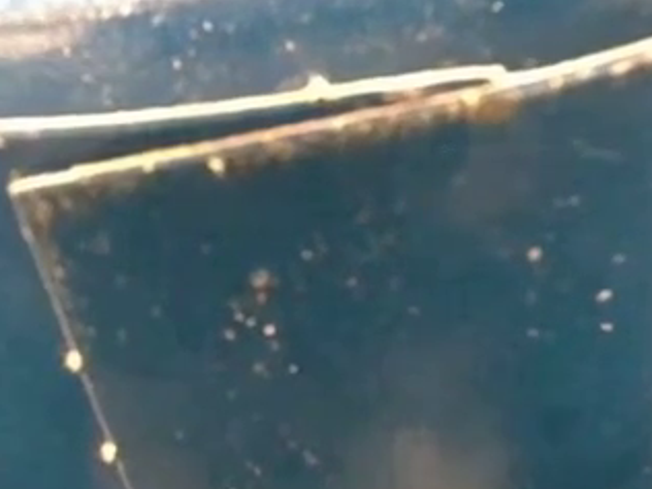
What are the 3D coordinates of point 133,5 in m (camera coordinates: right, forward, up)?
(-0.013, 0.043, 0.016)

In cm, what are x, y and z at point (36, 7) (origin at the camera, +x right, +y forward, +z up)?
(-1.9, 4.3, 1.6)

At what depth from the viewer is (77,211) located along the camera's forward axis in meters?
0.043

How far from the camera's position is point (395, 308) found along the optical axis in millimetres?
49

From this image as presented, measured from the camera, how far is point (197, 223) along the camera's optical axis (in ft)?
0.147

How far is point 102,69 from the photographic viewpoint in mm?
42

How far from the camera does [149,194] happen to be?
0.043 meters

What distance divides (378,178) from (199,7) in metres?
0.016

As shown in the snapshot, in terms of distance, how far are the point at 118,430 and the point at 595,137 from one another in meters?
0.041

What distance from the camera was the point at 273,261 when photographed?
47mm

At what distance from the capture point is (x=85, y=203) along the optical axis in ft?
0.141

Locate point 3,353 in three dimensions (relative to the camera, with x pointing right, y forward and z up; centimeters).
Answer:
(-2.5, 4.8, -0.8)

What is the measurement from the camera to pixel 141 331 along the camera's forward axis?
0.047 meters

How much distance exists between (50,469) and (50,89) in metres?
0.032

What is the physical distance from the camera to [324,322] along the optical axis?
0.161ft

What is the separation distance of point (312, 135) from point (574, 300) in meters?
0.023
